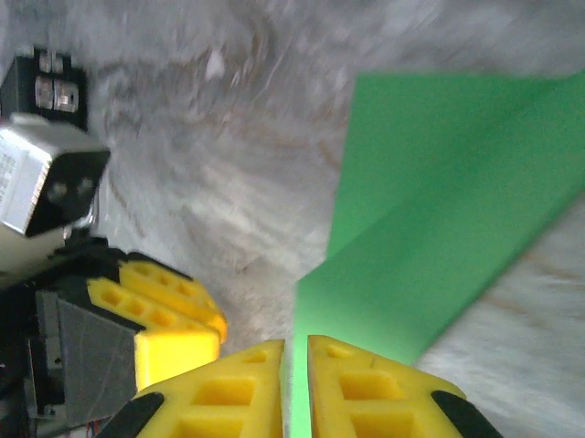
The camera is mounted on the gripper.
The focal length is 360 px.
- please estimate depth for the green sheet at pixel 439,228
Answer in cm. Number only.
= 12.1
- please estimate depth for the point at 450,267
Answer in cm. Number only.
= 11.9
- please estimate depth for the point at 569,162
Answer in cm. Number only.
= 9.4
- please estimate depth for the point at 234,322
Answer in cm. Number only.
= 21.6
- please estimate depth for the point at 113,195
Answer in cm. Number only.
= 37.0
